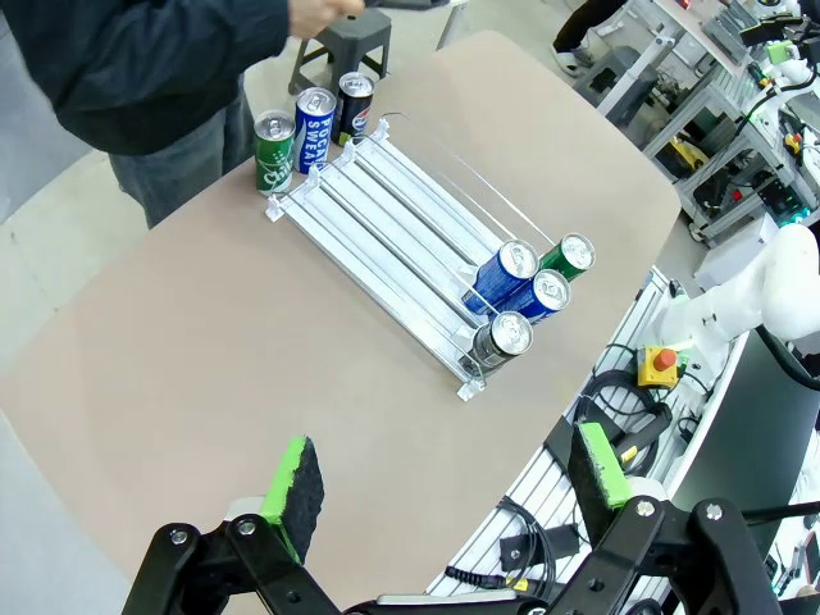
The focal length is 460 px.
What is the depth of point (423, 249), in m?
0.67
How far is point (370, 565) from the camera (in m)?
0.51
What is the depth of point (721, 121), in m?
2.08
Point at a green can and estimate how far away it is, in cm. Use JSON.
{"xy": [274, 127], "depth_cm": 52.6}
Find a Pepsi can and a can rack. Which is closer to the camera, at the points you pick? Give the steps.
Pepsi can: pixel (514, 263), depth ≈ 53.5 cm
Can rack: pixel (408, 237), depth ≈ 66.3 cm
Comparison: 53.5 < 66.3
Answer: Pepsi can
